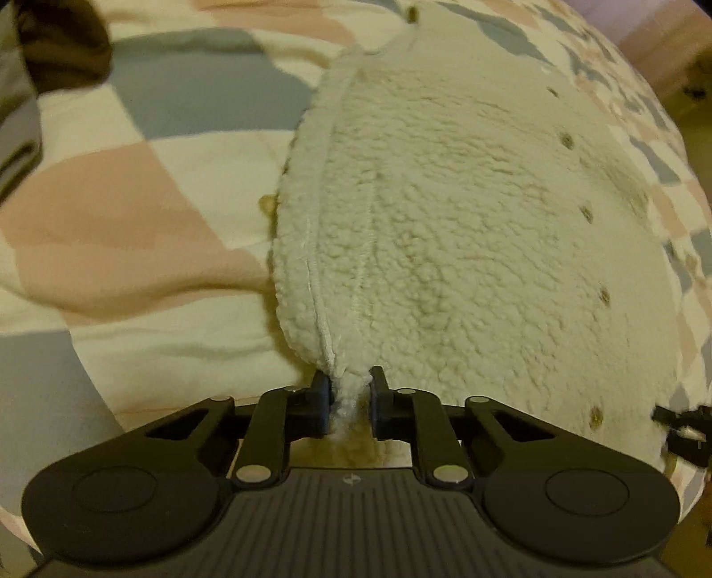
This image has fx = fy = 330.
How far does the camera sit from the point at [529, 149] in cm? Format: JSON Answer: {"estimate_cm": 22.5}
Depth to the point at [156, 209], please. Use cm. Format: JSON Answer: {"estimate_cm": 14.2}
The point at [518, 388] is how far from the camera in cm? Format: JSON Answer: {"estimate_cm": 16.3}
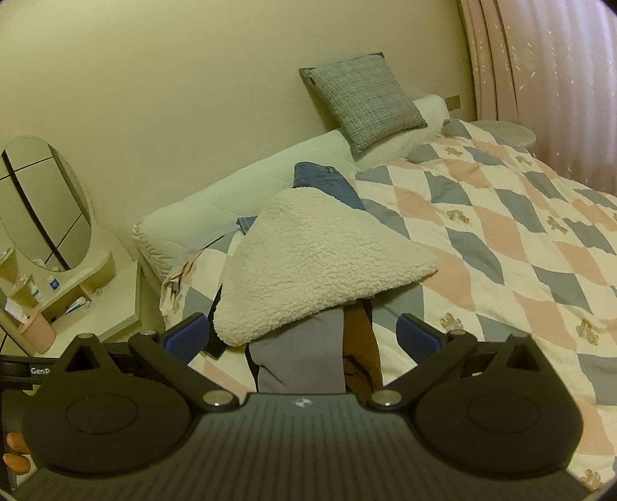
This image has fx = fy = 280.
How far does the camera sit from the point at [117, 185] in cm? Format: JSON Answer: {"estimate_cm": 85.9}
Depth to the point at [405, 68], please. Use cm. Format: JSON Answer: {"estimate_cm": 122.1}
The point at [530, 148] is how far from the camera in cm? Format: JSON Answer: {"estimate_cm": 108.1}
